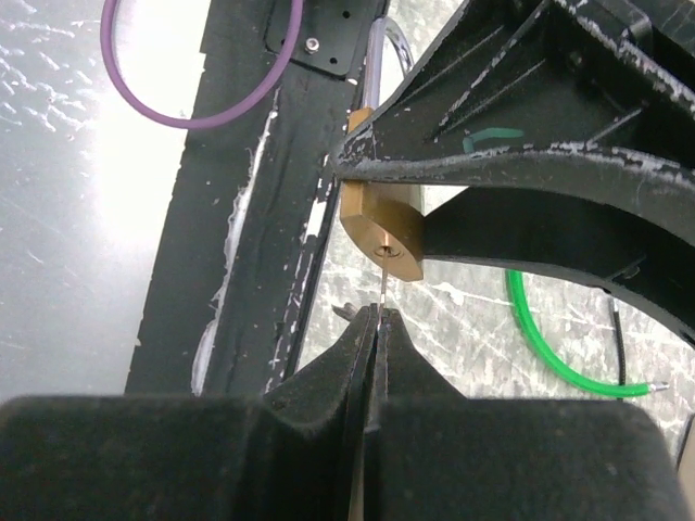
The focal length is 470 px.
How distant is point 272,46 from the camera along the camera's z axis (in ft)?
1.244

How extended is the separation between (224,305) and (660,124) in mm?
346

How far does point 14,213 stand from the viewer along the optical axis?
35.9 centimetres

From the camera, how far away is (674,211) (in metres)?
0.086

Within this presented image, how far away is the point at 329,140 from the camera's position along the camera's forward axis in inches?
15.73

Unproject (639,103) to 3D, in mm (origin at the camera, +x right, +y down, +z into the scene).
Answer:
(63, -34, 96)

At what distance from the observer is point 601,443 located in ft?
0.098

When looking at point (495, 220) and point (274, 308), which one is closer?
point (495, 220)

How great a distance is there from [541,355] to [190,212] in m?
0.342

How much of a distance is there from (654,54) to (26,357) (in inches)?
16.51

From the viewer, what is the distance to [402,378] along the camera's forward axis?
0.087 m

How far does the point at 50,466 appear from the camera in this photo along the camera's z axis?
33 millimetres

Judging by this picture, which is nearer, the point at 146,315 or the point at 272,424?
the point at 272,424

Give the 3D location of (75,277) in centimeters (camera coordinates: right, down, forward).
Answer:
(-19.9, 1.2, 36.8)

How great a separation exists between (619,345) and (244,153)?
0.413m

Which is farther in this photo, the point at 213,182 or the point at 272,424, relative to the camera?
the point at 213,182

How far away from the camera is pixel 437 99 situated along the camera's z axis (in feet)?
0.463
